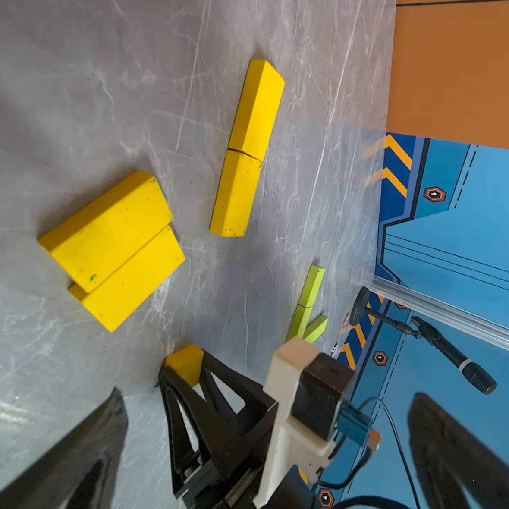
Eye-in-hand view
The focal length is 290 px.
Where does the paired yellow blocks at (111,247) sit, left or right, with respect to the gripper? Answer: Left, judging by the image.
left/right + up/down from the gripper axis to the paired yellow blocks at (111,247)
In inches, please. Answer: You'd move 3.2 in left and 0.8 in up.
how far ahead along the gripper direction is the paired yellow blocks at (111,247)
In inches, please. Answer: About 2.7 in along the axis.
